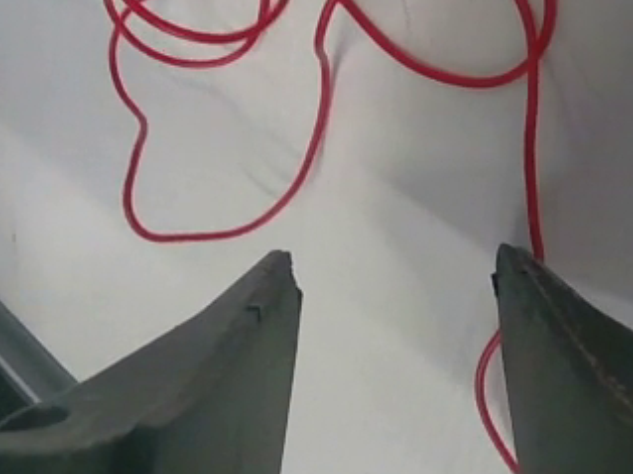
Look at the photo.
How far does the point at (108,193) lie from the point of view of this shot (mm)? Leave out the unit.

250

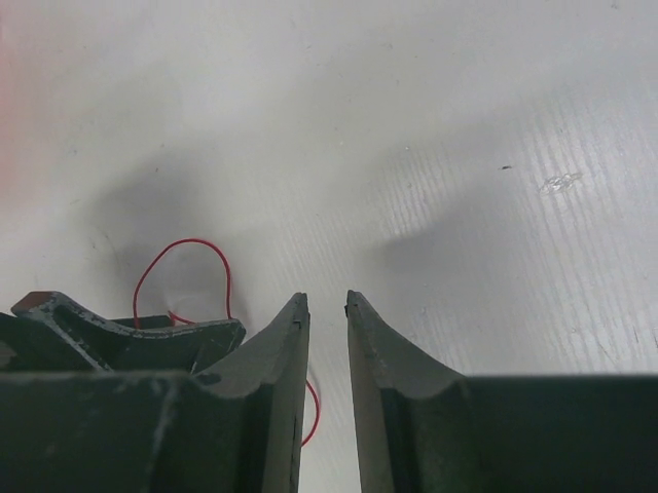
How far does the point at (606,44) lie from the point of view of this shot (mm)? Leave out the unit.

182

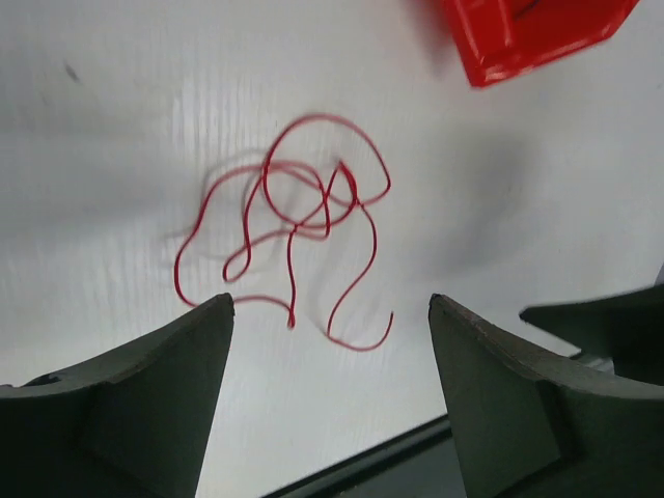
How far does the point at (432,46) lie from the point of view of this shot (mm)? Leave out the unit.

222

